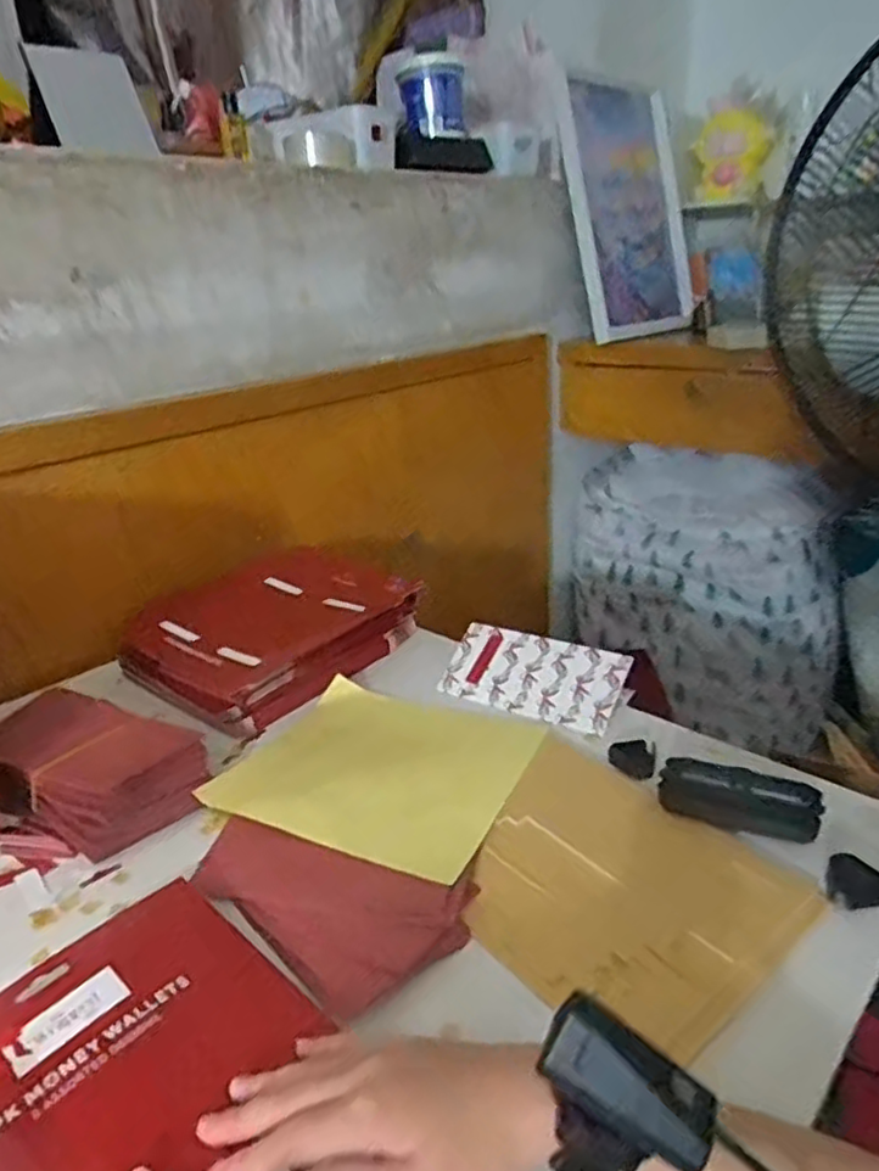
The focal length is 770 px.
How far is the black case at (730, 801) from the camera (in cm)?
57.8
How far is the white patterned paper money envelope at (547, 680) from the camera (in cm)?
74.8
